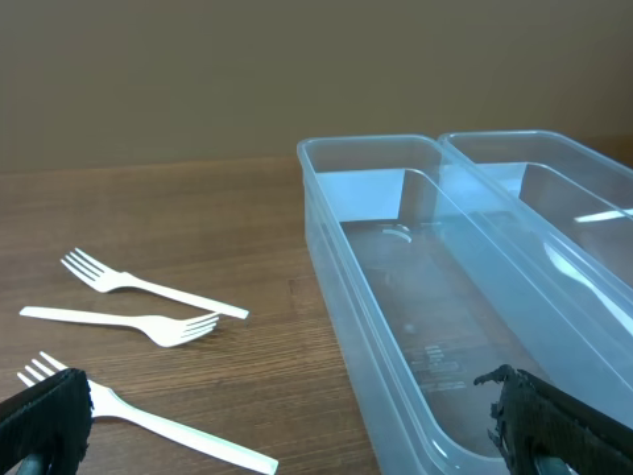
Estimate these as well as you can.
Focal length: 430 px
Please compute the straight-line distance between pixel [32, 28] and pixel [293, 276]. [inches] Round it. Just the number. 16
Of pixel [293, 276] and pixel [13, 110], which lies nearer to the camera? pixel [293, 276]
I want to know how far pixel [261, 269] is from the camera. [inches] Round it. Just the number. 15
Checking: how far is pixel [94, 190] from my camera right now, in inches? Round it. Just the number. 20
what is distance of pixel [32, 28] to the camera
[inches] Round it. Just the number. 18
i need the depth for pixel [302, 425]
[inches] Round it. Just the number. 10
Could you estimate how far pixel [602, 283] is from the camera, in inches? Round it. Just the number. 10
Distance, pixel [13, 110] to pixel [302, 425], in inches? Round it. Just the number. 20
